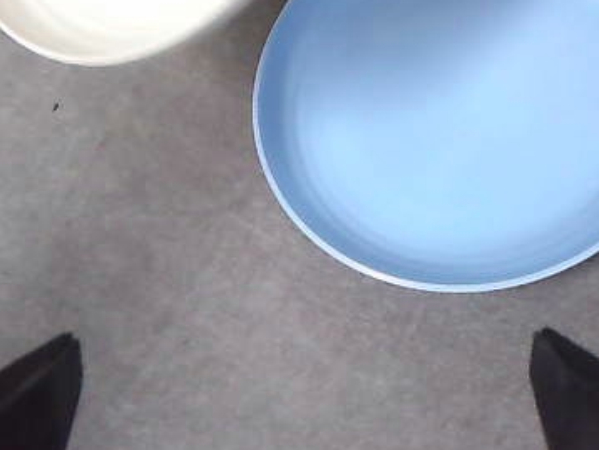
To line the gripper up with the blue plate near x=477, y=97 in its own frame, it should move 8.2 cm to the right and 2.4 cm down.
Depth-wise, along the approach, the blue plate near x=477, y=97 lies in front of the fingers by 24.6 cm.
